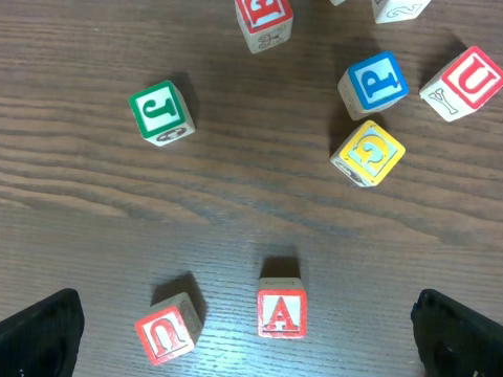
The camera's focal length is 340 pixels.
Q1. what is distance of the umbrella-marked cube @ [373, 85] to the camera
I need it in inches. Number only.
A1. 8.2

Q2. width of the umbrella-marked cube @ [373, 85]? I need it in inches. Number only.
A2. 1.5

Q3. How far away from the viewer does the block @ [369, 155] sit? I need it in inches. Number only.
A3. 8.2

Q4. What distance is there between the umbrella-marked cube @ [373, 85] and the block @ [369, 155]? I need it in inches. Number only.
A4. 1.7

